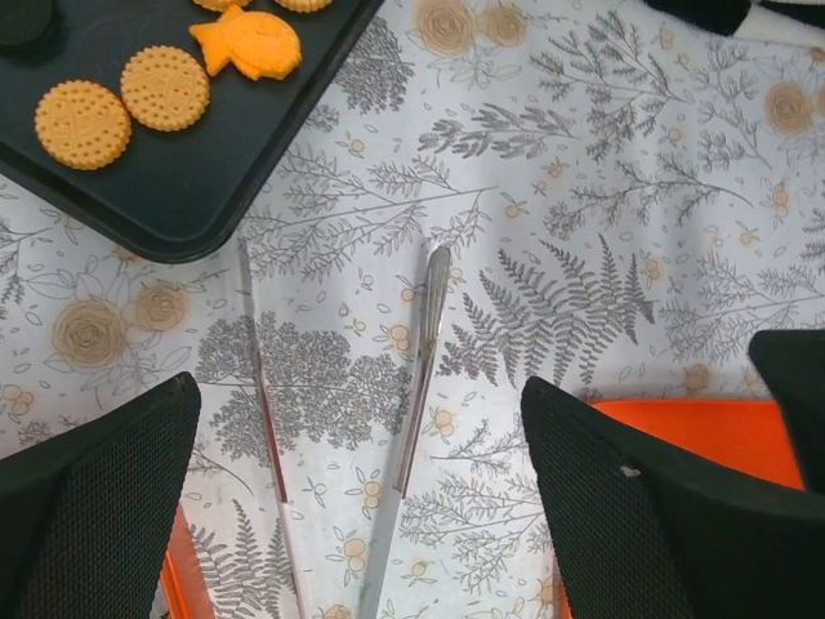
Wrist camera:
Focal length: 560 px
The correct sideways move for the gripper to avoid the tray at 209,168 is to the right.
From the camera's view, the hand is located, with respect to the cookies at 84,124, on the right.
